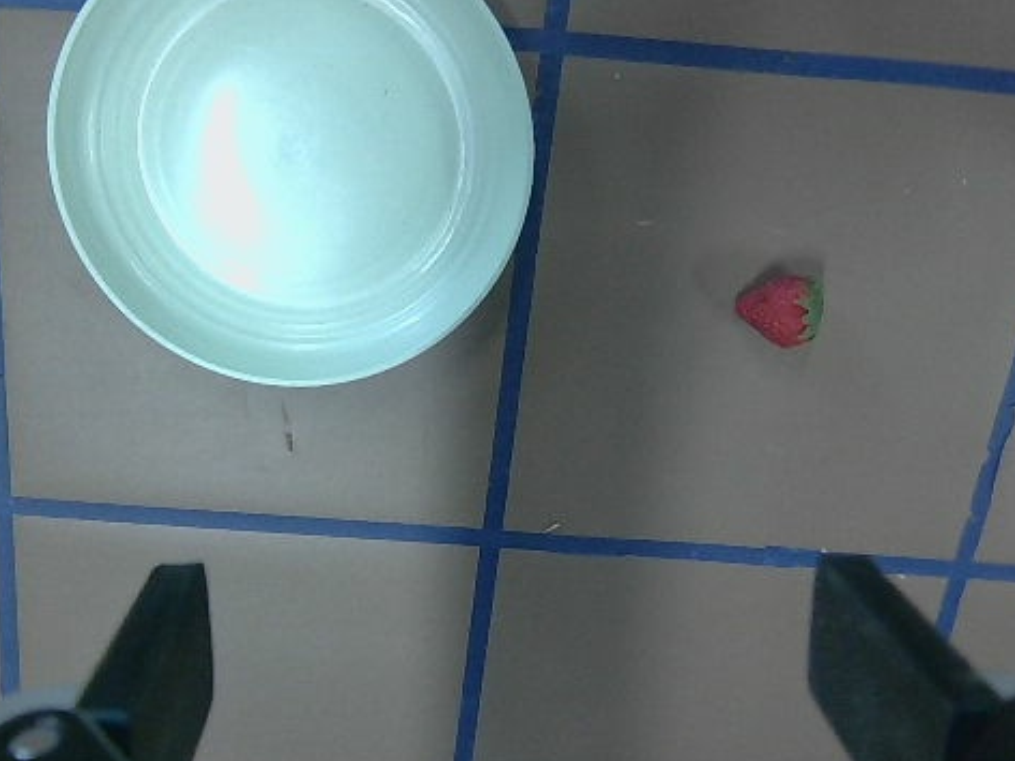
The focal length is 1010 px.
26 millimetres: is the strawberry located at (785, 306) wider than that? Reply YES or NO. YES.
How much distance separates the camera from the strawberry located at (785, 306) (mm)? 434
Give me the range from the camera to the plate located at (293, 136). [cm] 42.9
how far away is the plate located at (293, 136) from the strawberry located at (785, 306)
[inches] 8.8
